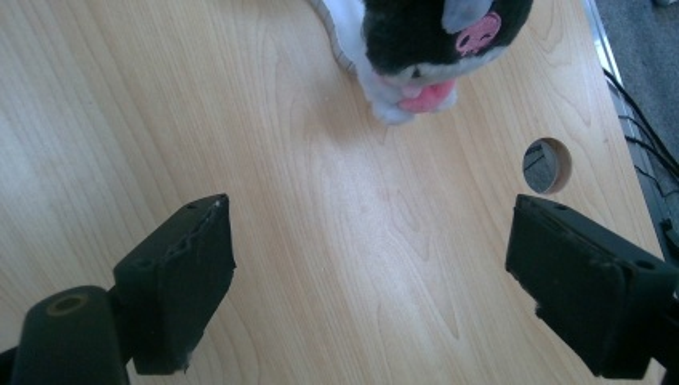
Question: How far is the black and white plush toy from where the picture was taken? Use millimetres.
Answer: 136 millimeters

